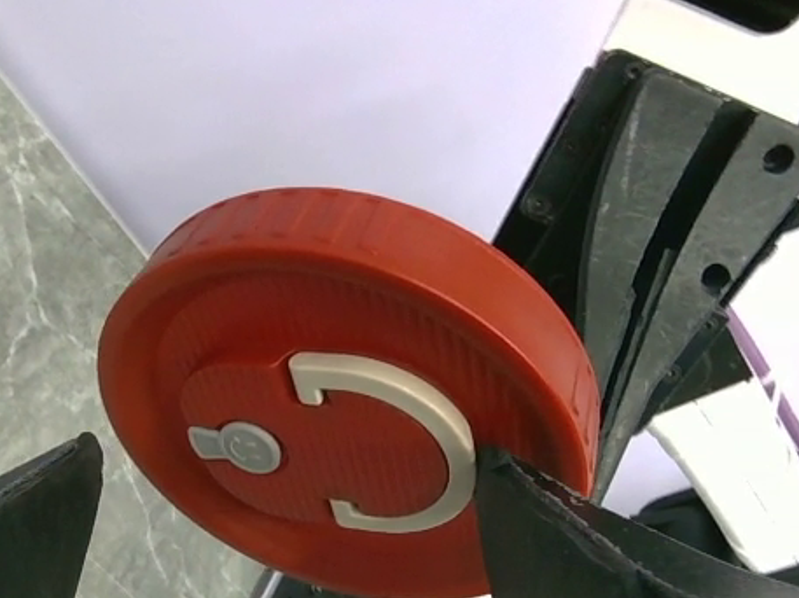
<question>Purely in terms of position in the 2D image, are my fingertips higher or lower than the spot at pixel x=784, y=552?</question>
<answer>higher</answer>
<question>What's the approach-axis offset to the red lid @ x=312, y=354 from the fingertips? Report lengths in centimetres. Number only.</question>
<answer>0.9</answer>
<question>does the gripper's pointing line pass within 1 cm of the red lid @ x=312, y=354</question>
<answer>no</answer>
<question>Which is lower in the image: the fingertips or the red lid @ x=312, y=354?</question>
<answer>the fingertips</answer>
